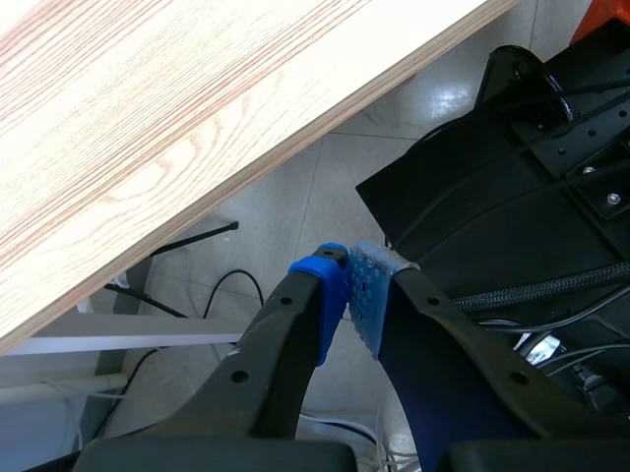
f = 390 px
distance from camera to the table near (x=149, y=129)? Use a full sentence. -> Looking through the camera, the table near (x=149, y=129) is about 21.2 centimeters away.
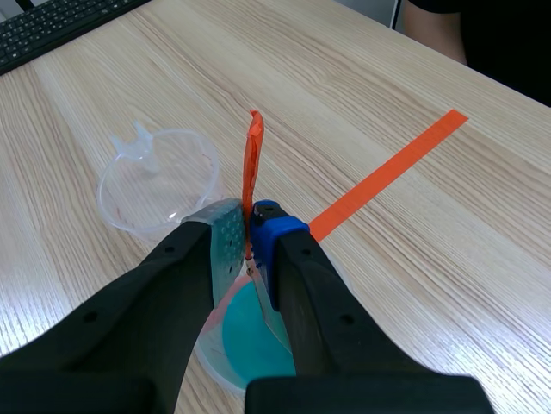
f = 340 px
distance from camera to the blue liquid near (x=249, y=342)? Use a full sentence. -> Looking through the camera, the blue liquid near (x=249, y=342) is about 24.4 centimeters away.
